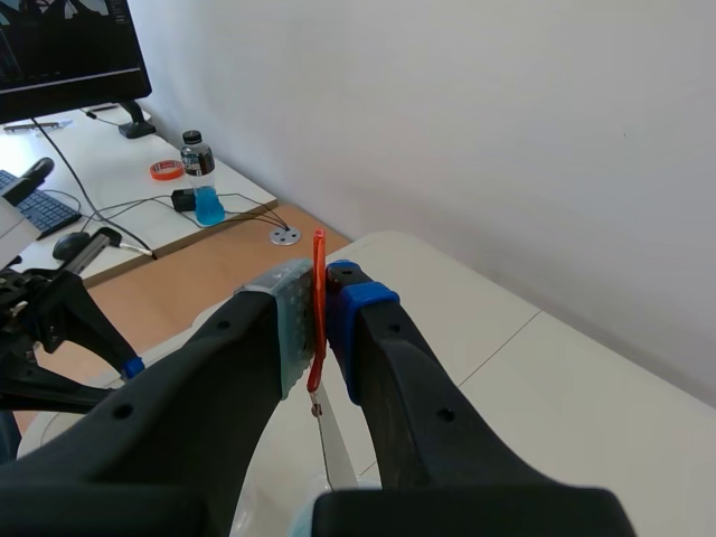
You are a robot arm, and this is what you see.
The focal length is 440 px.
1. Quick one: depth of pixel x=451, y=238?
about 32.7 inches
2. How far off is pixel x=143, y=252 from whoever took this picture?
about 38.5 inches
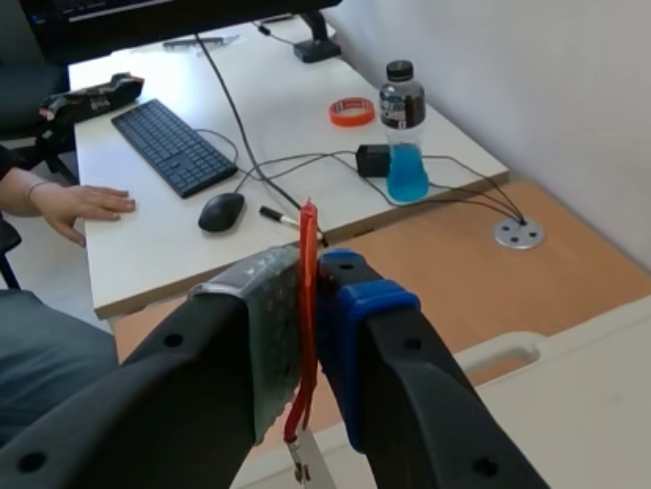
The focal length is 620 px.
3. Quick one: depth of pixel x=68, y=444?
about 2.7 inches
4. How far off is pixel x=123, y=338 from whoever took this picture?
about 34.0 inches
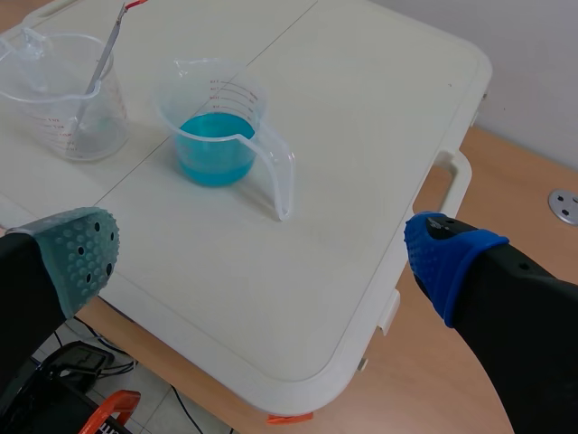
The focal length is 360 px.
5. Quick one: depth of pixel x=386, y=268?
about 13.6 inches
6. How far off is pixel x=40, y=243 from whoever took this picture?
about 3.2 inches
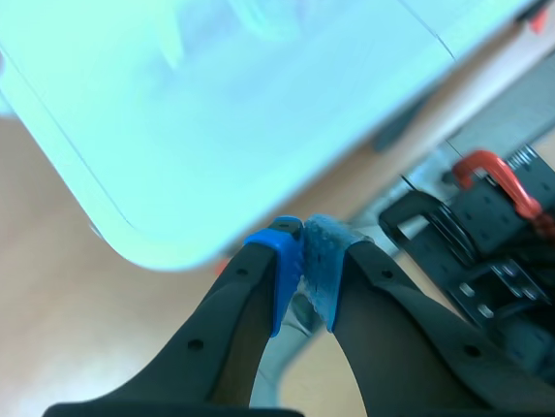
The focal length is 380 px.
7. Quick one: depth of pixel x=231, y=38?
about 11.6 inches
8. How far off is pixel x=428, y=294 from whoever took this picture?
about 17.5 inches
